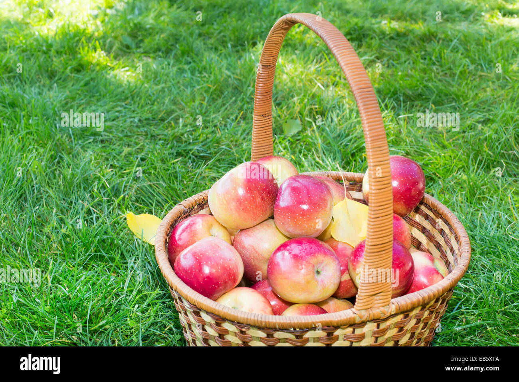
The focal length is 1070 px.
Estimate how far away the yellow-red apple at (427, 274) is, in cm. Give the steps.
Edge pixels: (418, 251), (418, 290)
Real size ≈ 4.4 cm
Size in pixels = 290 - 251 = 39 px
Depth = focal length · real size / size in pixels = 1070 · 4.4 / 39 = 120.7 cm
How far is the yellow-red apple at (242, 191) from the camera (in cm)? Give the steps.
Edge pixels: (213, 216), (274, 178)
Real size ≈ 8.0 cm
Size in pixels = √((274 - 213)² + (216 - 178)²) = 72 px
Depth = focal length · real size / size in pixels = 1070 · 8.0 / 72 = 118.9 cm
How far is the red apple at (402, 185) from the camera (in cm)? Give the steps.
Edge pixels: (362, 185), (425, 185)
Real size ≈ 7.3 cm
Size in pixels = 425 - 362 = 63 px
Depth = focal length · real size / size in pixels = 1070 · 7.3 / 63 = 124.0 cm
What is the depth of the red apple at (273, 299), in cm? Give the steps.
Edge pixels: (257, 281), (284, 310)
Real size ≈ 4.3 cm
Size in pixels = √((284 - 257)² + (310 - 281)²) = 40 px
Depth = focal length · real size / size in pixels = 1070 · 4.3 / 40 = 115.0 cm
